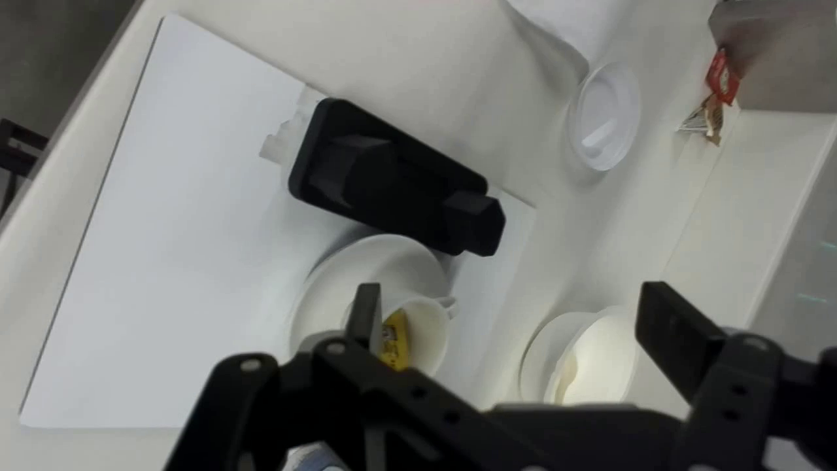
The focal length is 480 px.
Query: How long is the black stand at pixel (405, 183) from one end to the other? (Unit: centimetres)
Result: 13.5 cm
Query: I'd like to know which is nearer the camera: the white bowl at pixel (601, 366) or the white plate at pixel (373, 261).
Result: The white plate
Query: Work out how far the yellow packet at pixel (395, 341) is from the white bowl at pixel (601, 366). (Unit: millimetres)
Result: 301 mm
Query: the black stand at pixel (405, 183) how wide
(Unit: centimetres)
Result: 6.1 cm
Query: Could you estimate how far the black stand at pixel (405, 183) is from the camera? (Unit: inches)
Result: 11.9 in
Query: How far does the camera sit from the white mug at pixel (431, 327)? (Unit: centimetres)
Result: 29.4 cm
